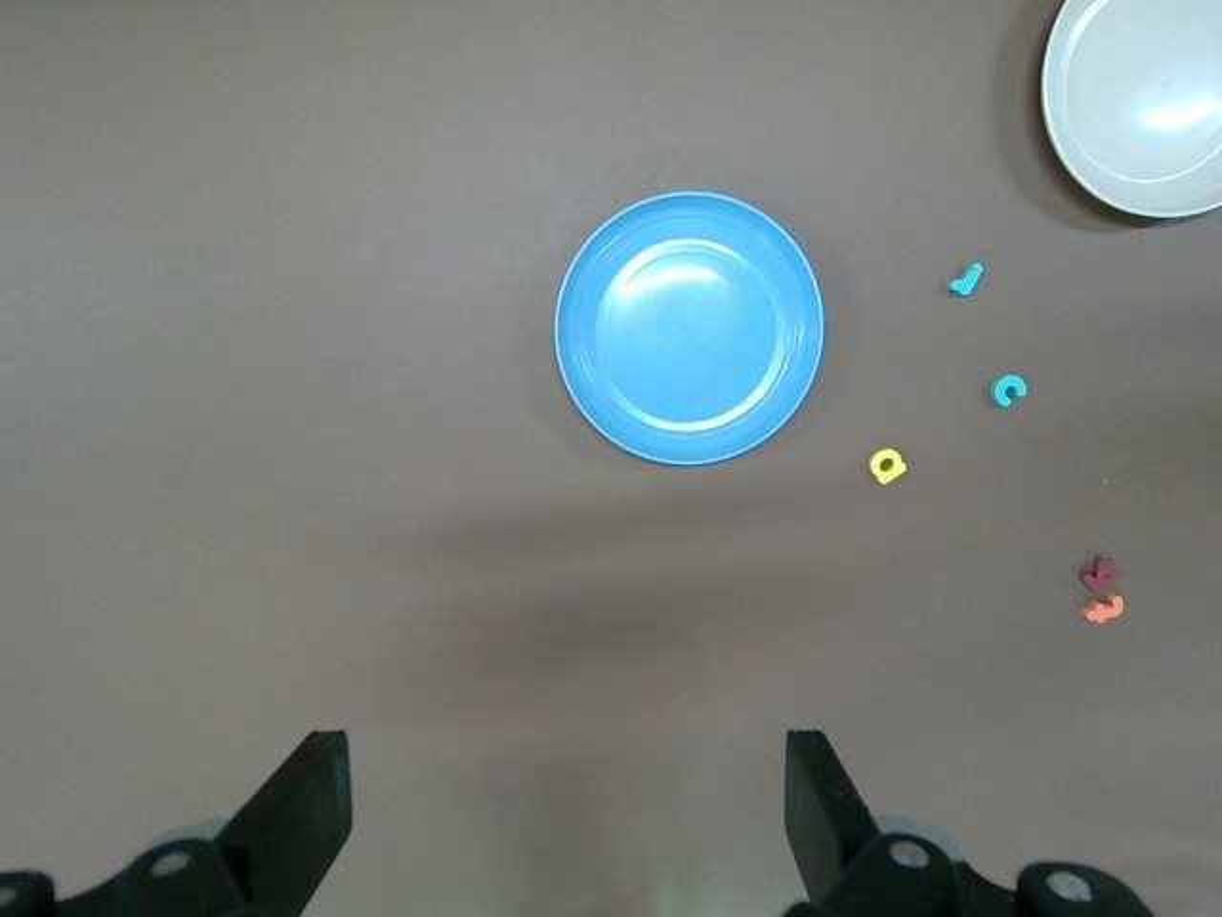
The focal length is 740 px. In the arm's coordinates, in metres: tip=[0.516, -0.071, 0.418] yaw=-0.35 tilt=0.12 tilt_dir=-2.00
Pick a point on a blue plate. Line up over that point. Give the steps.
Blue plate: pixel (690, 310)
Going straight down, the gripper lands at: (607, 440)
Error right in the picture ≈ 0.063 m
Error up in the picture ≈ 0.094 m
Picture right, in the arm's axes = (cos(yaw), sin(yaw)) = (cos(-0.35), sin(-0.35)) = (0.939, -0.343)
Picture up, in the arm's axes = (-sin(yaw), cos(yaw)) = (0.343, 0.939)
Move = error right × picture right + error up × picture up = 0.063 × (0.939, -0.343) + 0.094 × (0.343, 0.939) = (0.091, 0.067) m
New position = tip + move = (0.516, -0.071) + (0.091, 0.067) = (0.607, -0.004) m
Length of the move = √(0.091² + 0.067²) = 0.113 m
Lined up before the move (within 0.02 m)? 0.113 ≥ 0.02, so no
